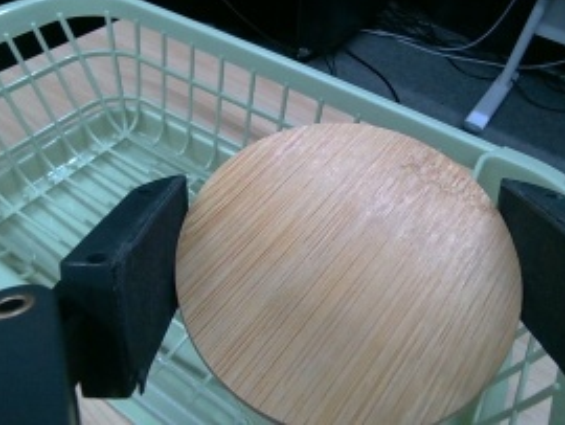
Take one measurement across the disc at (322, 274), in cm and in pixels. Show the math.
Actual size ≈ 6.1 cm
Edge pixels: (176, 274), (520, 274)
Size in pixels = 520 − 176 = 344 px
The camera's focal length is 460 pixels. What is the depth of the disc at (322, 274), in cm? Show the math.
Depth = focal length × actual size ÷ size in pixels = 460 × 6.1 ÷ 344 = 8.2 cm
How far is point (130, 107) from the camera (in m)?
0.438
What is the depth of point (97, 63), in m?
0.547
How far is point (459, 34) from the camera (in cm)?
200.0
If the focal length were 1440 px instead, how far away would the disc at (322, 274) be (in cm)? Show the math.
Depth = focal length × actual size ÷ size in pixels = 1440 × 6.1 ÷ 344 = 25.5 cm
